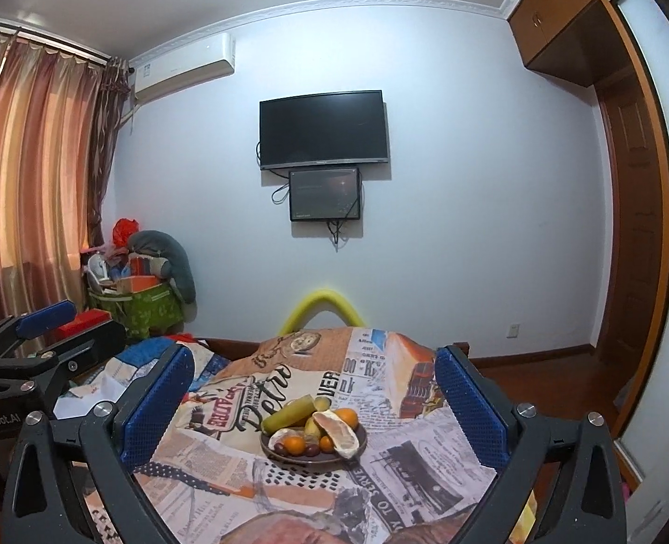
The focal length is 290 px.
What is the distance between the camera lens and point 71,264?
4.247ft

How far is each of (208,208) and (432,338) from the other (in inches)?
64.53

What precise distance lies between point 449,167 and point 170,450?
173.9 cm

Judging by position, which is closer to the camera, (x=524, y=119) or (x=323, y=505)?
(x=323, y=505)

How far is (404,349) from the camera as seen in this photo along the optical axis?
2.742 ft

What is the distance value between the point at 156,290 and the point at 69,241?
2.450 feet

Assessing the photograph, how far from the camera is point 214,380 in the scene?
765 mm

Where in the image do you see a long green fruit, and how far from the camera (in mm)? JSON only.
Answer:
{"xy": [287, 413], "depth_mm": 476}

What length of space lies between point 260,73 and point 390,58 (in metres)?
0.839

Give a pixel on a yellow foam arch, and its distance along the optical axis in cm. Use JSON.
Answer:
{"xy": [322, 297], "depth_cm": 168.4}

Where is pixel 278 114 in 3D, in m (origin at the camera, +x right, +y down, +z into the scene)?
(-0.314, -0.914, 1.475)

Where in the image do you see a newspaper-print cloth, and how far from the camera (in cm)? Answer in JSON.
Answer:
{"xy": [415, 473], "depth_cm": 38.3}

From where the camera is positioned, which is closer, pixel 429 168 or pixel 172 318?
pixel 429 168

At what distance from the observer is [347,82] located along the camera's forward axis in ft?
4.813

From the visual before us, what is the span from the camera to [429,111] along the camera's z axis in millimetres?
1450

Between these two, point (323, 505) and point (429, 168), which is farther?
point (429, 168)

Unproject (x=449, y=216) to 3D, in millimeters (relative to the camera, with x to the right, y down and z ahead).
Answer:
(666, -315, 1556)

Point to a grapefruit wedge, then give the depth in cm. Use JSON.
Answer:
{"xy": [342, 435], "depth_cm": 42.5}

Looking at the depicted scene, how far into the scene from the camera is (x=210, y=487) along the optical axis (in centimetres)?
32.3

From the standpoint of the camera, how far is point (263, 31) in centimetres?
143.4

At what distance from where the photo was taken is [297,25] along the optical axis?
55.35 inches
